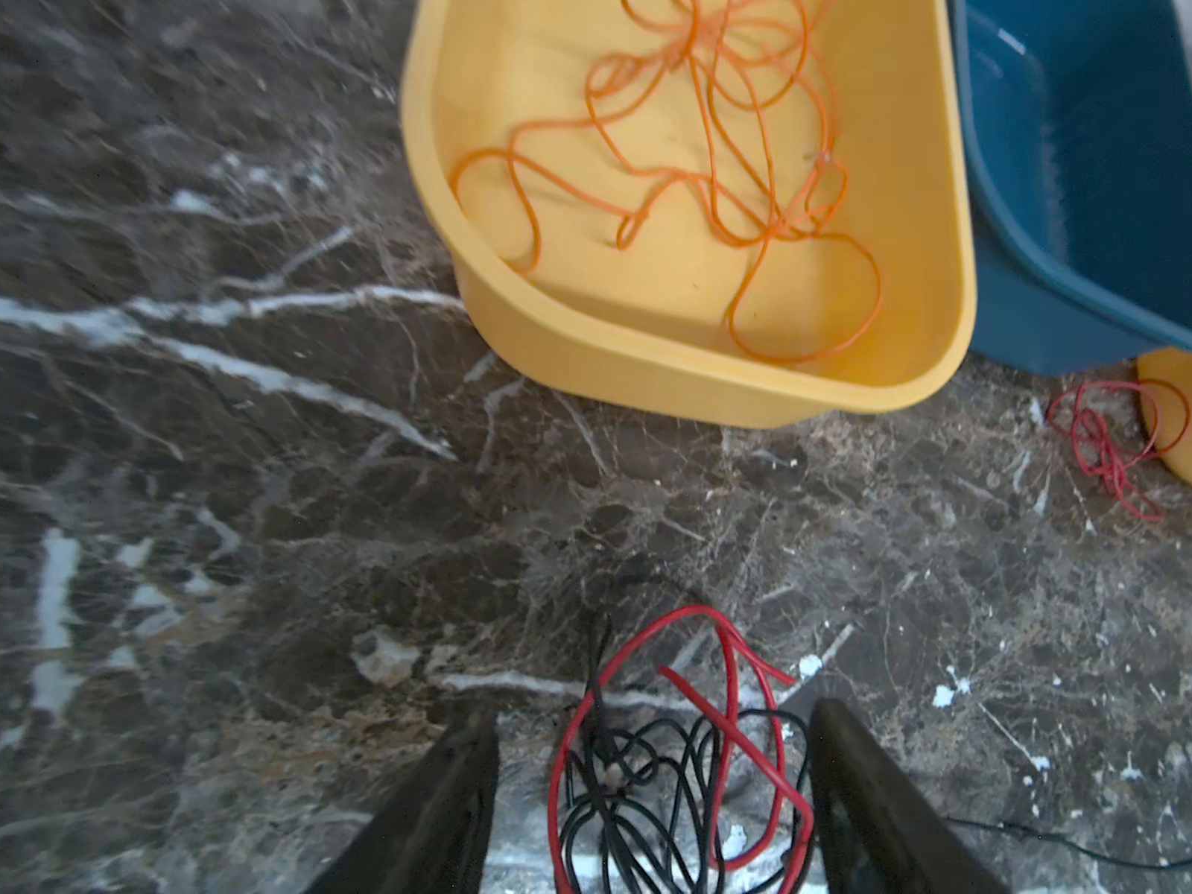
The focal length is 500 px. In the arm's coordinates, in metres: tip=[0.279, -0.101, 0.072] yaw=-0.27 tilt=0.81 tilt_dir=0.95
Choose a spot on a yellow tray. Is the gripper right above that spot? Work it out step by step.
Yellow tray: pixel (566, 311)
Going straight down, the gripper lands at: (575, 686)
Gap right in the image ~ -0.019 m
Gap up in the image ~ 0.078 m
Image right, in the arm's axes = (cos(yaw), sin(yaw)) = (cos(-0.27), sin(-0.27)) = (0.964, -0.267)
Image up, in the arm's axes = (-sin(yaw), cos(yaw)) = (0.267, 0.964)
Move = gap right * image right + gap up * image up = -0.019 * (0.964, -0.267) + 0.078 * (0.267, 0.964) = (0.003, 0.080) m
Target = tip + move = (0.279, -0.101) + (0.003, 0.080) = (0.282, -0.021) m
Distance to move = sqrt(0.003**2 + 0.080**2) = 0.080 m
Lined up (within 0.02 m)? 0.080 >= 0.02, so no
